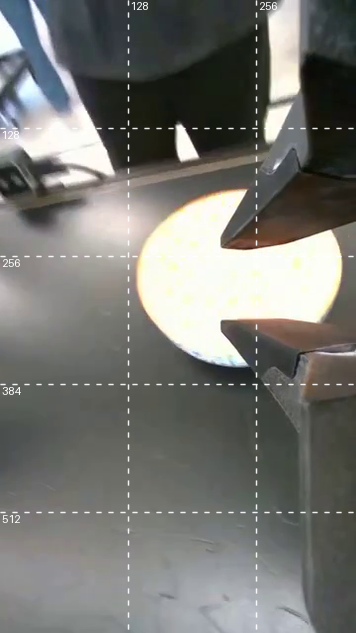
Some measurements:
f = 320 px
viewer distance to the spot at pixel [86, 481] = 19.5 cm
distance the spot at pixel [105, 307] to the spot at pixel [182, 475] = 14.3 cm
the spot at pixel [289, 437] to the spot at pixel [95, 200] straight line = 30.4 cm
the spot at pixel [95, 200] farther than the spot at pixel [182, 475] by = 16.8 cm
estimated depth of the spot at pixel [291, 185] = 6.3 cm
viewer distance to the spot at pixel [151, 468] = 19.1 cm
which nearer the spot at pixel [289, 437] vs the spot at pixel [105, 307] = the spot at pixel [289, 437]
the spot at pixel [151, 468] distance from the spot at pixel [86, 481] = 4.2 cm
